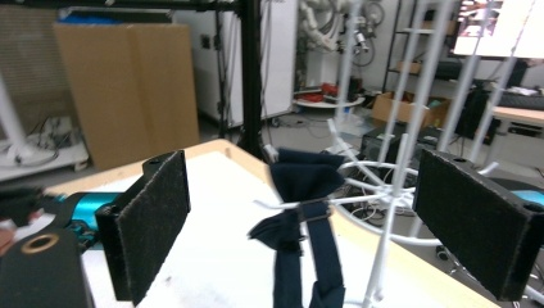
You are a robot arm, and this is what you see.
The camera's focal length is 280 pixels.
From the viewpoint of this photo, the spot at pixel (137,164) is 26.4 inches away.
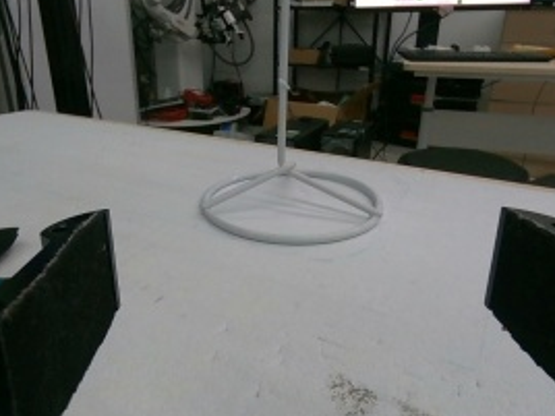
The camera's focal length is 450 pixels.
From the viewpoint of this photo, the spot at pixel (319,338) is 8.0 inches away.
